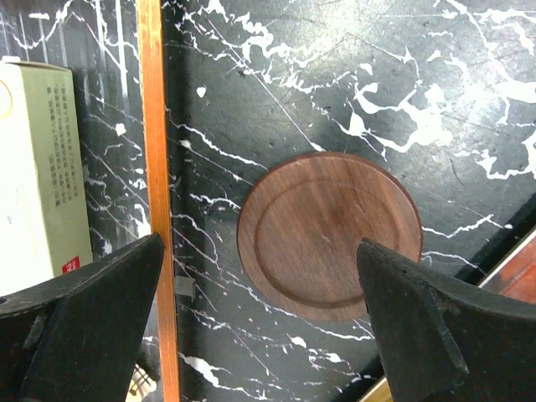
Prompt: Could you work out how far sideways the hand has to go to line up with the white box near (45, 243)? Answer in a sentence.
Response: To be in line with the white box near (45, 243), the fingertips should slide 97 millimetres to the left.

